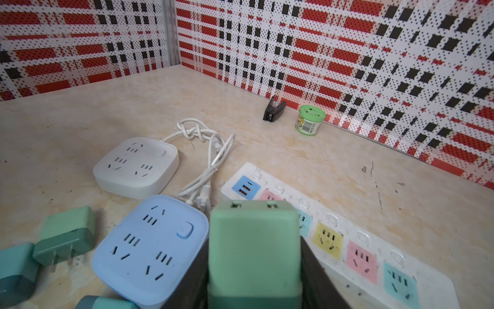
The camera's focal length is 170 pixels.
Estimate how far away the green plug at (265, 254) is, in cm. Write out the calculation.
Physical size ≈ 3.9 cm
Opposite edges: (208, 254), (301, 254)
Apparent size = 301 - 208 = 93 px
Distance = focal length × physical size / apparent size = 170 × 3.9 / 93 = 7.1 cm
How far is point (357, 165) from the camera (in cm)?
40.1
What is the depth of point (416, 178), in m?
0.398
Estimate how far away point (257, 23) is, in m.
0.554
